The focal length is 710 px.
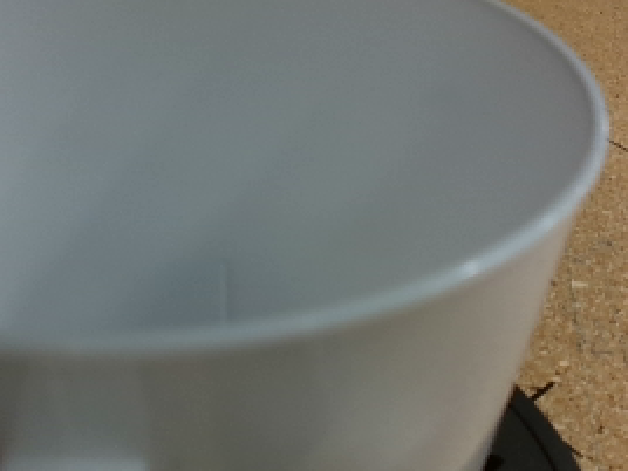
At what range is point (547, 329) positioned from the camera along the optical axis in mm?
202

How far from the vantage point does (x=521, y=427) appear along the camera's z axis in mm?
135

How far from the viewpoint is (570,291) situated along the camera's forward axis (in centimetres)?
21.6

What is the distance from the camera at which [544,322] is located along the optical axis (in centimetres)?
20.4

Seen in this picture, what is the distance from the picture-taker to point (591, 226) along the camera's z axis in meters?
0.245

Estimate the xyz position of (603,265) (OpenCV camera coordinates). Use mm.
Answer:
(91, 10, 227)

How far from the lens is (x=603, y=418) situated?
0.579 ft

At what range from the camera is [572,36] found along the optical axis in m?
0.392

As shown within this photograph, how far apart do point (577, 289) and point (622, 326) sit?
0.018 metres

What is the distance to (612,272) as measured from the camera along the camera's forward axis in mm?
225

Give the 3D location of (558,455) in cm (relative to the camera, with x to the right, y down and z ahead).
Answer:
(4.4, 4.0, 13.0)

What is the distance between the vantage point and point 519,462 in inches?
5.05

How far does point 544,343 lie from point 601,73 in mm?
203

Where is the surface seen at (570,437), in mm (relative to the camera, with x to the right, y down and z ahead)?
(61, 48, 172)
